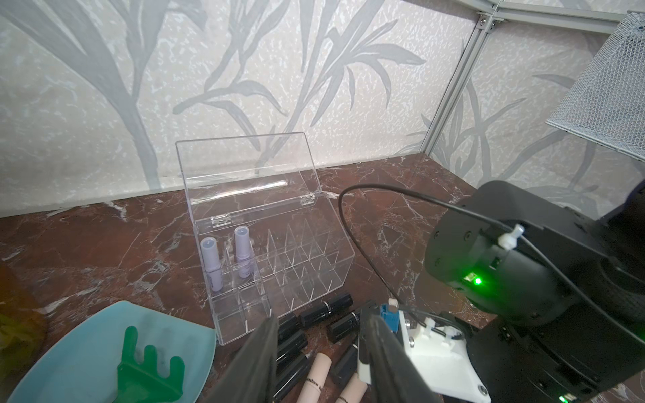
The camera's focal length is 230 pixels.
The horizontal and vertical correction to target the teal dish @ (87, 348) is 9.3 inches left and 5.6 inches down.
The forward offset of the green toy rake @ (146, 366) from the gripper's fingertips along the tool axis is 2.6 inches.
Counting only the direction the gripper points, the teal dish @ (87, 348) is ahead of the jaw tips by 3.1 inches.
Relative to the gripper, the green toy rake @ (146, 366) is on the left.
